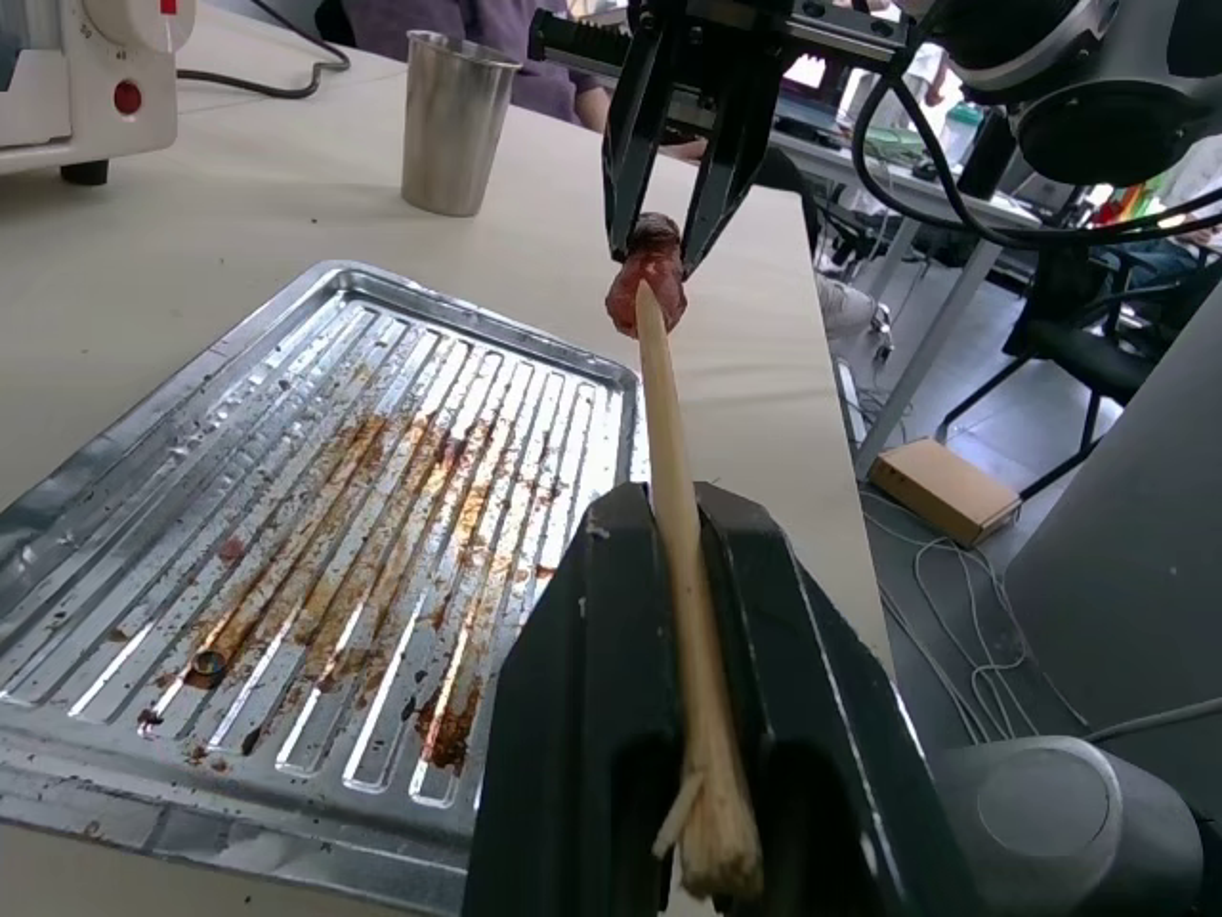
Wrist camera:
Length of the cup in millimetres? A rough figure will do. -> Approx. 101 mm.
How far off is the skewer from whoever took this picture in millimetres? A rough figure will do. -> Approx. 92 mm.
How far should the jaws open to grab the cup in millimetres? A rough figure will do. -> Approx. 54 mm.
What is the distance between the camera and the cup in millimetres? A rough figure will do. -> Approx. 426 mm.
